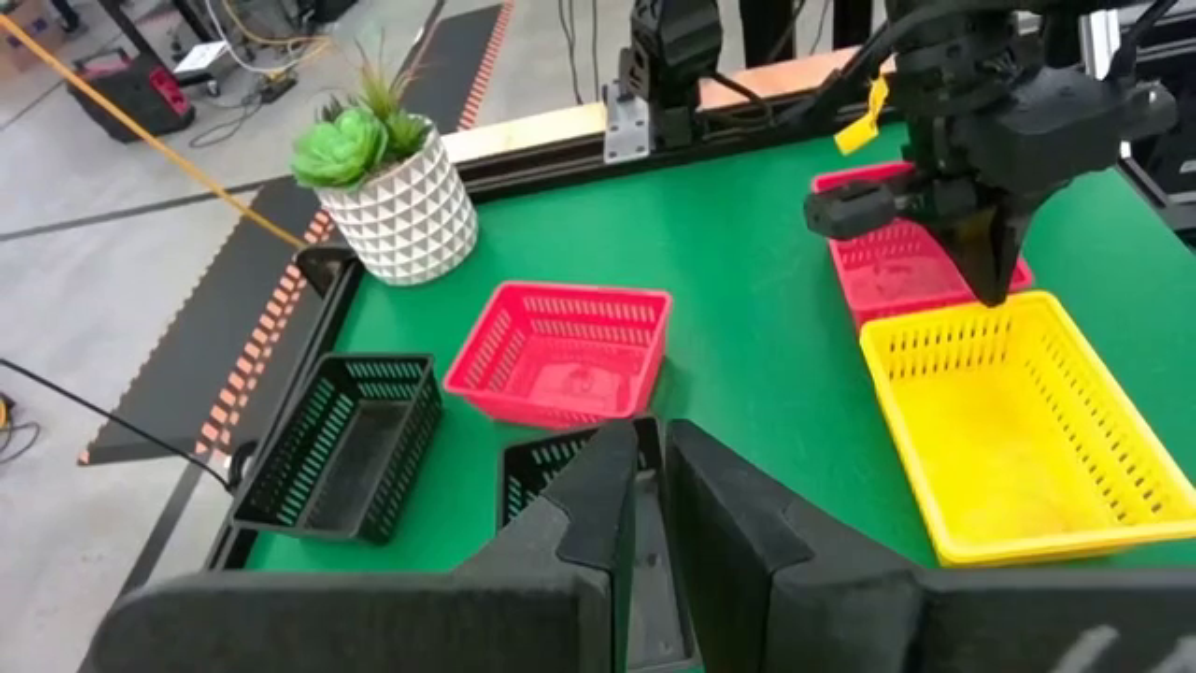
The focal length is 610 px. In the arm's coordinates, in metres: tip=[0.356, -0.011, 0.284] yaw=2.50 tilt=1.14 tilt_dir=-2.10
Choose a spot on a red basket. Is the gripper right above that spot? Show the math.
Red basket: at (879, 281)
Going straight down, the gripper lands: below the picture
Error right in the picture ≈ 0.152 m
Error up in the picture ≈ 0.312 m
Picture right, in the arm's axes = (cos(yaw), sin(yaw)) = (cos(2.50), sin(2.50)) = (-0.801, 0.598)
Picture up, in the arm's axes = (-sin(yaw), cos(yaw)) = (-0.598, -0.801)
Move = error right × picture right + error up × picture up = 0.152 × (-0.801, 0.598) + 0.312 × (-0.598, -0.801) = (-0.308, -0.159) m
Goal = tip + move = (0.356, -0.011) + (-0.308, -0.159) = (0.048, -0.170) m
Distance to move = √((-0.308)² + (-0.159)²) = 0.347 m
Lined up (within 0.02 m)? 0.347 ≥ 0.02, so no
